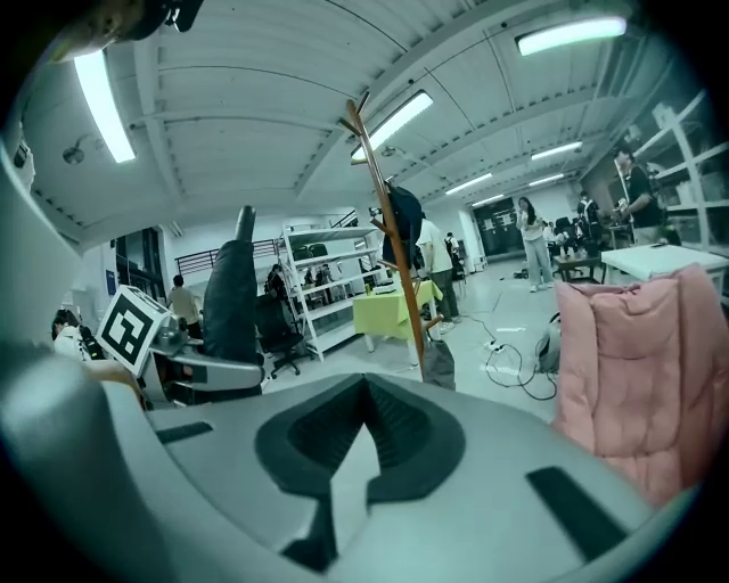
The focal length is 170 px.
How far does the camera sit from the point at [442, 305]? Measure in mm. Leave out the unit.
2282

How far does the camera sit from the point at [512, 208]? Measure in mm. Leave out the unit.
4068

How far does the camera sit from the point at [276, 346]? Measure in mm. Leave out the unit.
2170

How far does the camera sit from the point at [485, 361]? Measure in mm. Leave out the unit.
1269

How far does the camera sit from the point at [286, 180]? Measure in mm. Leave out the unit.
2470

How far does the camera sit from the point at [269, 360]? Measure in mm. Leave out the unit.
2530

